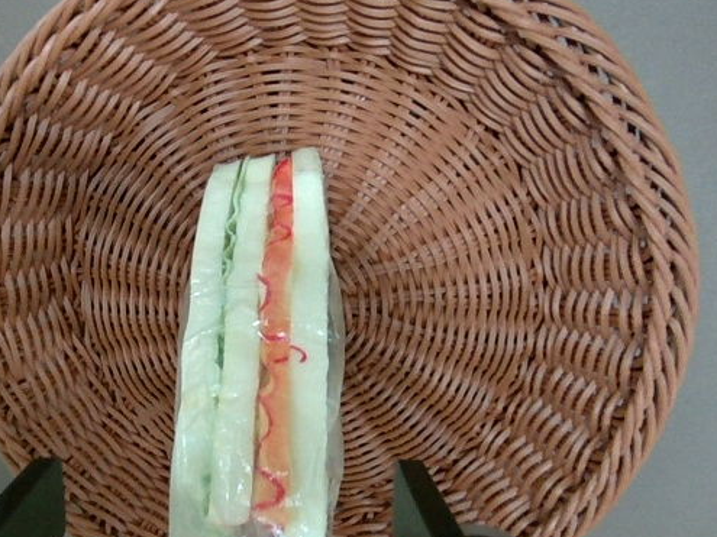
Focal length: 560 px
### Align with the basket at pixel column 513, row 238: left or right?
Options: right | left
right

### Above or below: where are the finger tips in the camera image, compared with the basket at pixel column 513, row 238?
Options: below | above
below

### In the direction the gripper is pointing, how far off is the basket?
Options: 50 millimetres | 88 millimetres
88 millimetres

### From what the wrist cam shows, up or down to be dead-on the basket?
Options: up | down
up

